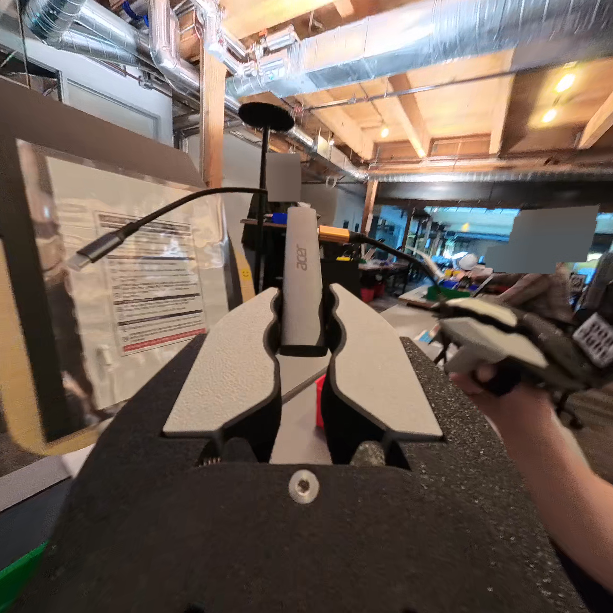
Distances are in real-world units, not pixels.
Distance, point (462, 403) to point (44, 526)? 489 mm.
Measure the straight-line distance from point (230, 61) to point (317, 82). 840 mm.
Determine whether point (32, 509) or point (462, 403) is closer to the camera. Point (462, 403).
